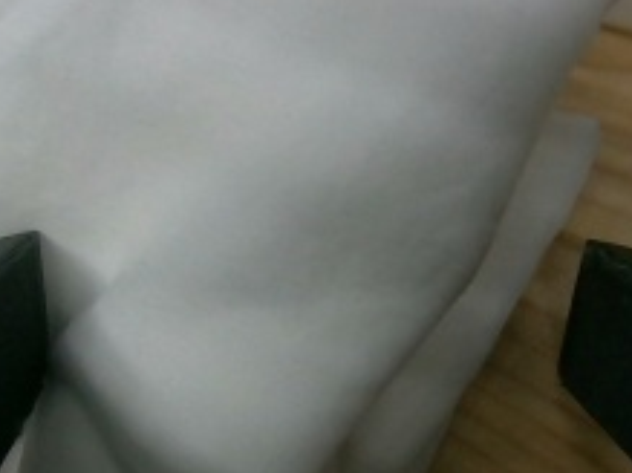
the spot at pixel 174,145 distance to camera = 0.09 m
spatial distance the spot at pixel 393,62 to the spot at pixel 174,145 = 0.03 m
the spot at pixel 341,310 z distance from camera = 0.09 m
